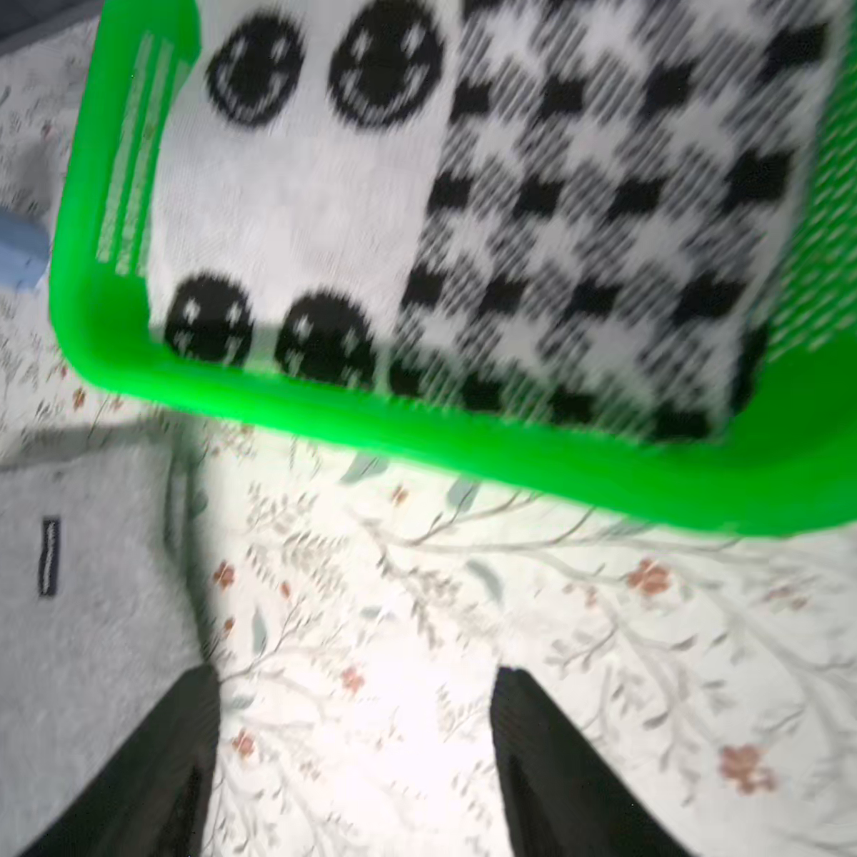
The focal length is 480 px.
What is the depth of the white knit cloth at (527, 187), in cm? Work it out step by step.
Real size ≈ 31.1 cm
Edge pixels: (164, 137), (794, 225)
Size in pixels = √((794 − 164)² + (225 − 137)²) = 636 px
Depth = focal length × real size / size in pixels = 480 × 31.1 / 636 = 23.5 cm
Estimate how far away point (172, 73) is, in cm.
28.5
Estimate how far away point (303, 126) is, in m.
0.267
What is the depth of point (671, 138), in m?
0.195
